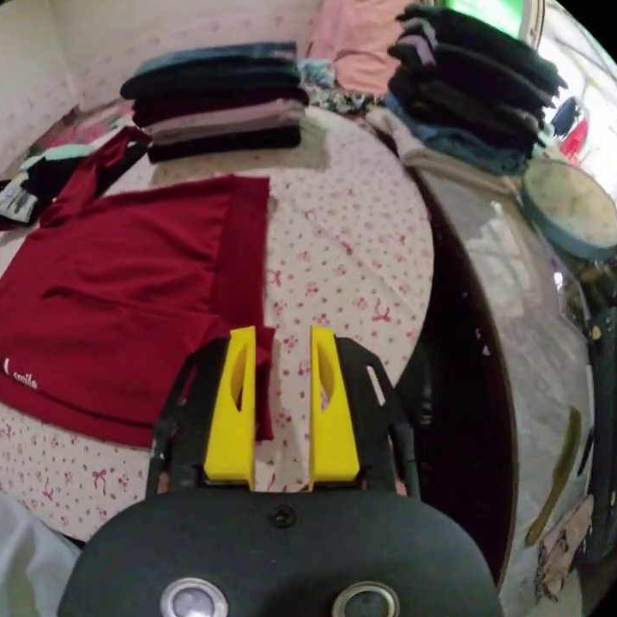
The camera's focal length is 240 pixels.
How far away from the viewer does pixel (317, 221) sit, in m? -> 0.368 m.
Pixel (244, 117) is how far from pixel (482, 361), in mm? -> 615 mm.
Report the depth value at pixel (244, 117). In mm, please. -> 404 mm.
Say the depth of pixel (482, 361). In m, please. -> 0.302 m.
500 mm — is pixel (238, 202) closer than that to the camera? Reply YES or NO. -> YES.
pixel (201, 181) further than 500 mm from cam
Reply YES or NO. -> NO.
